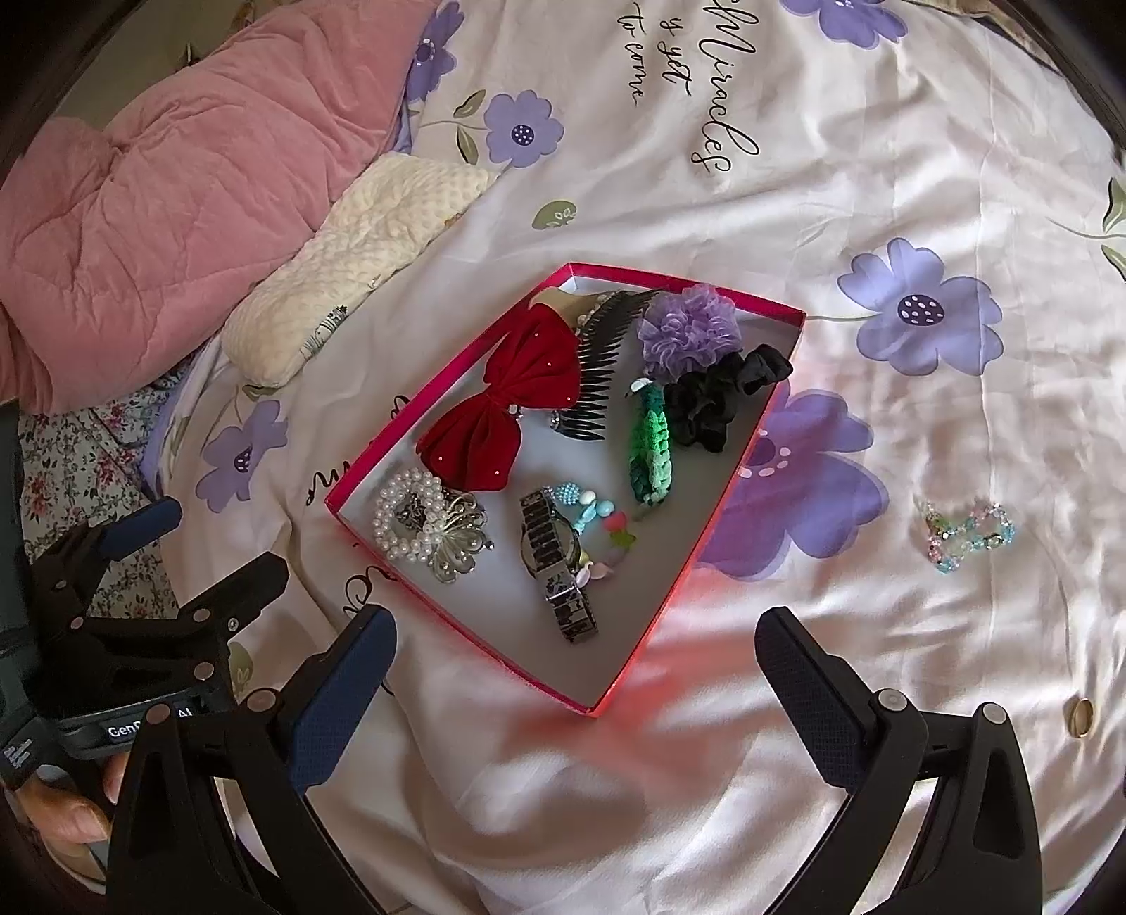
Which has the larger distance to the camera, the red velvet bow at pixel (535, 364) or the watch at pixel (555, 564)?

The red velvet bow, I'd say.

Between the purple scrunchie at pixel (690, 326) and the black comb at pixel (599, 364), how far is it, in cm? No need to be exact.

My estimate is 7 cm.

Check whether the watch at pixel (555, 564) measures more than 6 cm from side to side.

No

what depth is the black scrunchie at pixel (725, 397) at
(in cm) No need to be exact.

Maybe 21 cm.

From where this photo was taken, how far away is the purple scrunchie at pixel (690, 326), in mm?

I'd say 264 mm.

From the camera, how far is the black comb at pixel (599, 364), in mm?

Roughly 248 mm from the viewpoint.

